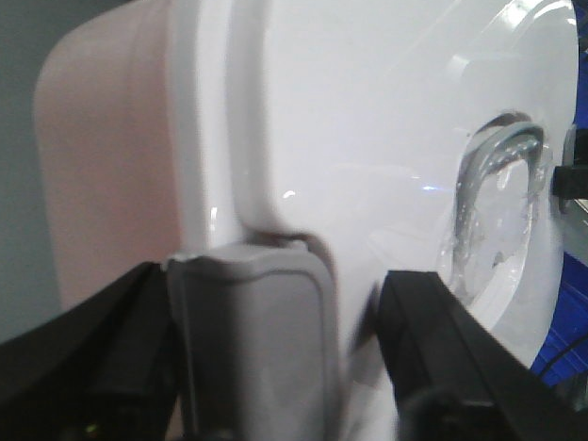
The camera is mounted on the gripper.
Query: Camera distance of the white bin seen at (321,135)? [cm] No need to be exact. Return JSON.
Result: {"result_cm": 10}
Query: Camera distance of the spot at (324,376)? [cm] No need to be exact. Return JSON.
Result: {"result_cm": 11}
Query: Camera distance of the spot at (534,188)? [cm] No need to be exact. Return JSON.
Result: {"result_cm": 23}
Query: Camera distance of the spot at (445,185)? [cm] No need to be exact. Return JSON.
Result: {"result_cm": 16}
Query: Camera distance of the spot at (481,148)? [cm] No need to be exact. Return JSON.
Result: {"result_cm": 18}
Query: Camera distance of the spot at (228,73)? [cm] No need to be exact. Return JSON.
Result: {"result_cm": 9}
